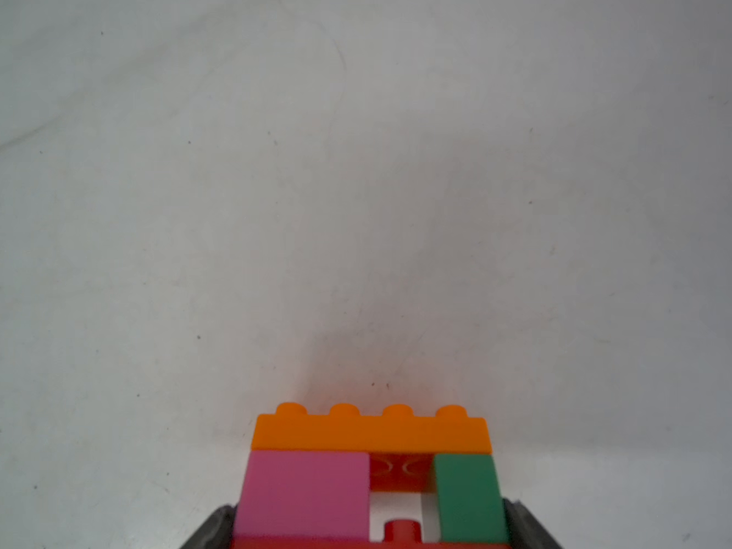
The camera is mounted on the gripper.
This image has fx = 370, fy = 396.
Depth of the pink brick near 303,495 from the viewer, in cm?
~8.3 cm
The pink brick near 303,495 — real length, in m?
~0.029 m
